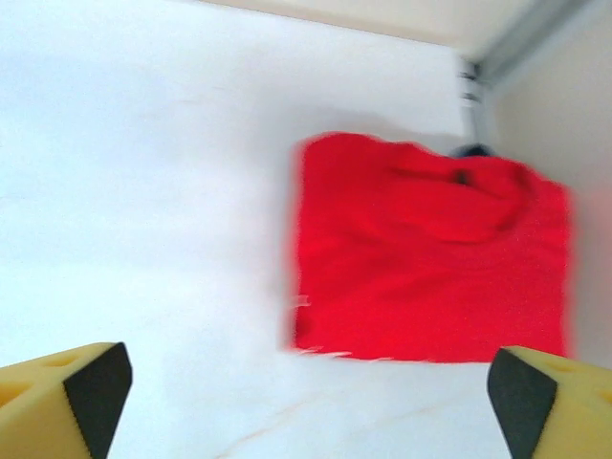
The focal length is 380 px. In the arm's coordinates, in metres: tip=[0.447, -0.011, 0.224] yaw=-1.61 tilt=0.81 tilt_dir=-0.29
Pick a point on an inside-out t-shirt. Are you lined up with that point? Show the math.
Inside-out t-shirt: at (430, 249)
Going straight down, the gripper lands at: (239, 354)
Error right in the image: about 0.138 m
Error up in the image: about 0.078 m
Image right, in the arm's axes = (cos(yaw), sin(yaw)) = (cos(-1.61), sin(-1.61)) = (-0.039, -0.999)
Image up, in the arm's axes = (-sin(yaw), cos(yaw)) = (0.999, -0.039)
Move = error right * image right + error up * image up = 0.138 * (-0.039, -0.999) + 0.078 * (0.999, -0.039) = (0.073, -0.141) m
Goal = tip + move = (0.447, -0.011) + (0.073, -0.141) = (0.520, -0.152) m
Distance to move = sqrt(0.073^2 + (-0.141)^2) = 0.159 m
Lined up (within 0.02 m)? 0.159 >= 0.02, so no
